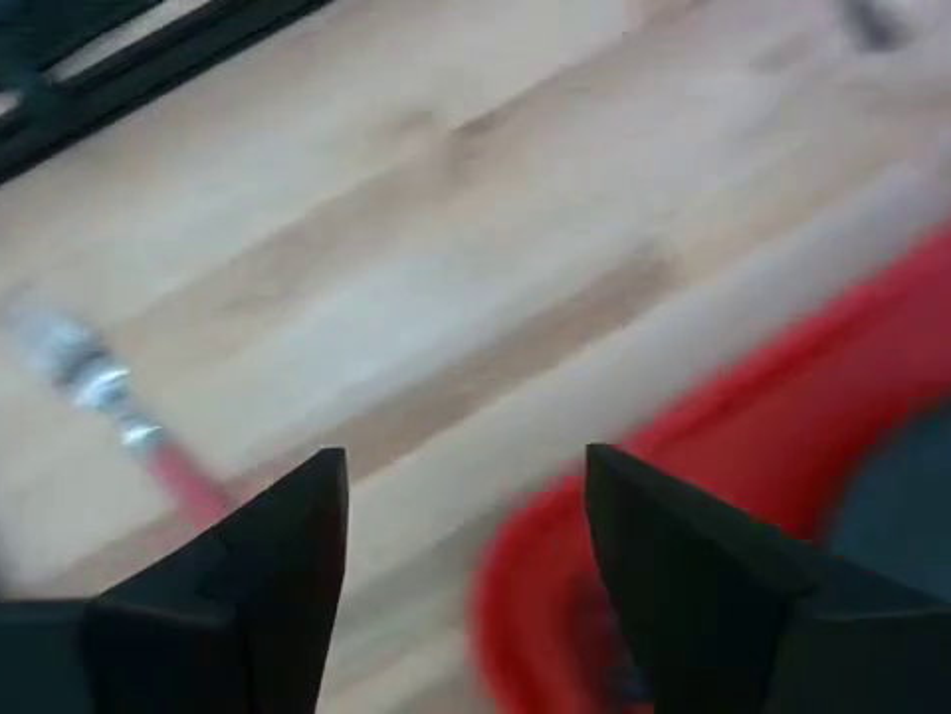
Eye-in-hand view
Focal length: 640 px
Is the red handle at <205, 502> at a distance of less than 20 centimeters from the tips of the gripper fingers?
No.
